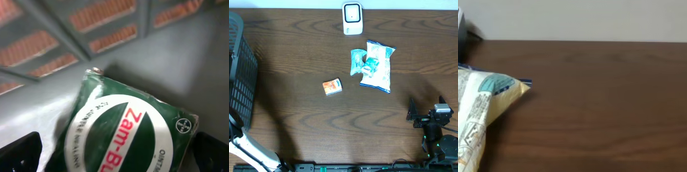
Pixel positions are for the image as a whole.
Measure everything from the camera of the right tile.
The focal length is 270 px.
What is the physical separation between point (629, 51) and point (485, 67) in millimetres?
287

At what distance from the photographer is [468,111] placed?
0.305 metres

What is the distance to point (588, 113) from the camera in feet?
1.269

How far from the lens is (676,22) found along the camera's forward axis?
0.582 m

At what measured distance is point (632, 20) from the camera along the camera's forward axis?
580 millimetres

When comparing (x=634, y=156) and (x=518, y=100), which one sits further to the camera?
(x=518, y=100)

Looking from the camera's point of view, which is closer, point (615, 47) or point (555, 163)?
point (555, 163)

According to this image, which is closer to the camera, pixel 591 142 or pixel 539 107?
pixel 591 142

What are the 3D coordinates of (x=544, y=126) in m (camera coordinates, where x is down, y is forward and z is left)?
(0.054, 0.363, 0.037)

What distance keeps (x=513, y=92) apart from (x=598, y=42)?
29.1 cm

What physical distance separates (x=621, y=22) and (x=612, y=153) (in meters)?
0.341

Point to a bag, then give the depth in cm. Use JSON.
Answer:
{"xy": [459, 141], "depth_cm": 27.0}

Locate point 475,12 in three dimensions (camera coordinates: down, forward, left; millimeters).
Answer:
(-158, 574, 210)

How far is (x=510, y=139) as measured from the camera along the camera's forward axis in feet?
1.115

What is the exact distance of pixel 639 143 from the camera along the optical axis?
0.339 metres

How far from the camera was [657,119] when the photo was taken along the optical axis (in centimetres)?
37.9

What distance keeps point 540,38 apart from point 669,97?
310mm

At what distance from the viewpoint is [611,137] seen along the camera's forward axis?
1.141 ft
